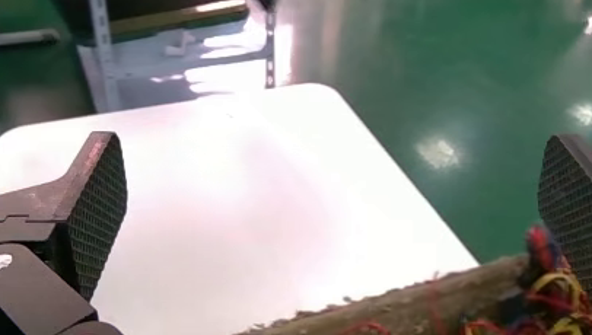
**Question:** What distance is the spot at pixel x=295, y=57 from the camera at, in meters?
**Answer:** roughly 2.642 m

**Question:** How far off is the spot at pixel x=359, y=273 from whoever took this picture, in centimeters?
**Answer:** roughly 78.7 cm

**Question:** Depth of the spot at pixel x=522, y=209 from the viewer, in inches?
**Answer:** roughly 76.8 in

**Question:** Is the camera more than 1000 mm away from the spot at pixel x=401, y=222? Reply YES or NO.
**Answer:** NO

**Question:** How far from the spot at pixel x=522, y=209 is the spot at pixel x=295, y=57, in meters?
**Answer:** roughly 1.140 m

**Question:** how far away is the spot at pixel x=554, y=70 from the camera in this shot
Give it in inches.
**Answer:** roughly 103.3 in

